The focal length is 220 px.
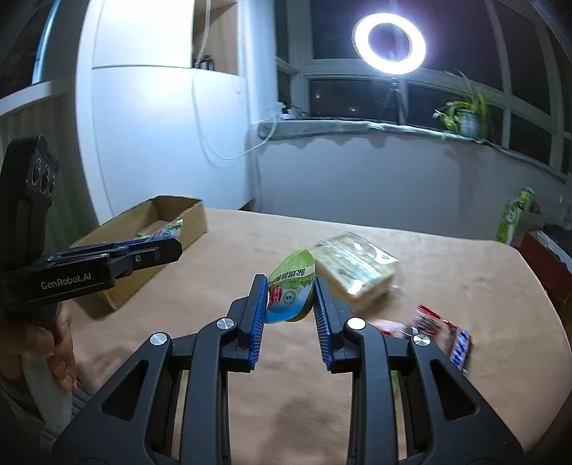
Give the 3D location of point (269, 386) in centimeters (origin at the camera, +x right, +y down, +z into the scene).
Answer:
(-1.4, 13.9, 15.4)

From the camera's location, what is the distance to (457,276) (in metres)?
0.252

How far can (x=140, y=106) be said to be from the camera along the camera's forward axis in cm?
35.7

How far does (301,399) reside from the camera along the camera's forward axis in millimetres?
141

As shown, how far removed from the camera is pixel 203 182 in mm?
629

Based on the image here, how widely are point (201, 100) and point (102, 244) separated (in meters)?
0.559

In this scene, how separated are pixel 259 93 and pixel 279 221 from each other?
0.680m

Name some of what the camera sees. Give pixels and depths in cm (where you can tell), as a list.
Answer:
- green bag [514, 214]
- blue chocolate bar [443, 333]: 16.1 cm

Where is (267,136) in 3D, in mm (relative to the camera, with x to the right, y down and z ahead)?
(-70, -339, 787)

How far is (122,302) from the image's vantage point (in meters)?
0.232

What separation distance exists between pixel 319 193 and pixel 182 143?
52.2 cm

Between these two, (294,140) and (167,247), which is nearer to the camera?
(167,247)

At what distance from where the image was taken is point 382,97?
3.889ft

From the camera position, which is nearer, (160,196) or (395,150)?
(160,196)

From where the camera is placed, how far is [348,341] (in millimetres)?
69

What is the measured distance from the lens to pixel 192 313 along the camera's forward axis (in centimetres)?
23.1

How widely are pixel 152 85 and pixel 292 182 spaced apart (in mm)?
612

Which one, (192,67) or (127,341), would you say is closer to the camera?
(127,341)
